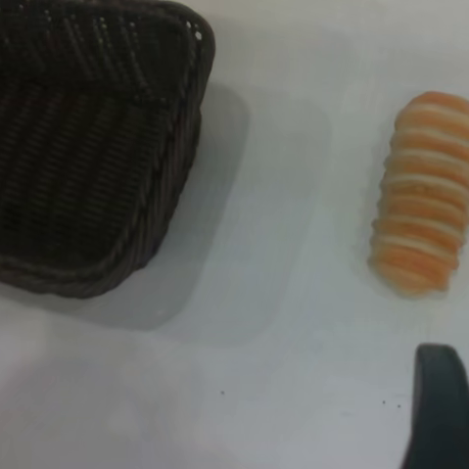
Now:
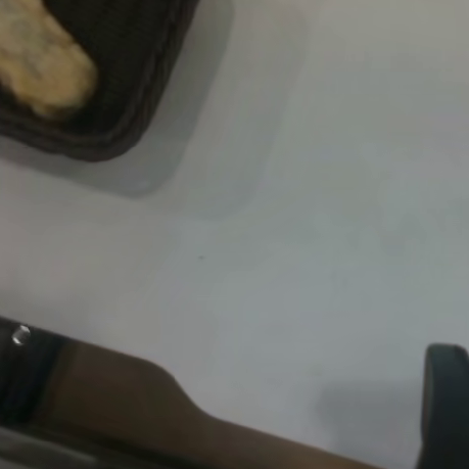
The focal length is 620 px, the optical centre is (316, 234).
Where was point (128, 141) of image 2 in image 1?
[124, 270]
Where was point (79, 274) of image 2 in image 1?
[87, 424]
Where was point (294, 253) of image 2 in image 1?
[331, 380]
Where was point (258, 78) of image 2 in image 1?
[277, 182]
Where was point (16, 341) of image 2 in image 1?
out of view
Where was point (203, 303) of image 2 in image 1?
[228, 450]
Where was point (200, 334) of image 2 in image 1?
out of view
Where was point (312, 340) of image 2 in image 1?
out of view
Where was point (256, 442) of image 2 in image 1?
out of view
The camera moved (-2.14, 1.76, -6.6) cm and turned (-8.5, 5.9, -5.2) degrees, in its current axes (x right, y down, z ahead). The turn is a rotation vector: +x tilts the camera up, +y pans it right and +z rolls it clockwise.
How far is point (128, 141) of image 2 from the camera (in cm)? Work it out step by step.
Match in image 1: (124, 270)
Lens distortion: small
Without the rotation = (124, 270) rotated by (8.5, -5.9, 5.2) degrees = (52, 156)
Shift in x = 52 - 128 = -76 px
Pixels from centre = 52 - 316 = -264 px
Depth = (focal length · move right - pixels from centre · move ahead) / shift = (620 · (-2.14) - (-264) · (-6.6)) / (-76) = (-1326.8 - 1742.4) / (-76) = -3069.2 / (-76) = 40.4 cm
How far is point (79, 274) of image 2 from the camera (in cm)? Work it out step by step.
Match in image 1: (87, 424)
Lens distortion: small
Without the rotation = (87, 424) rotated by (8.5, -5.9, 5.2) degrees = (7, 309)
Shift in x = 7 - 79 = -72 px
Pixels from centre = 7 - 316 = -309 px
Depth = (focal length · move right - pixels from centre · move ahead) / shift = (620 · (-2.14) - (-309) · (-6.6)) / (-72) = (-1326.8 - 2039.4) / (-72) = -3366.2 / (-72) = 46.8 cm
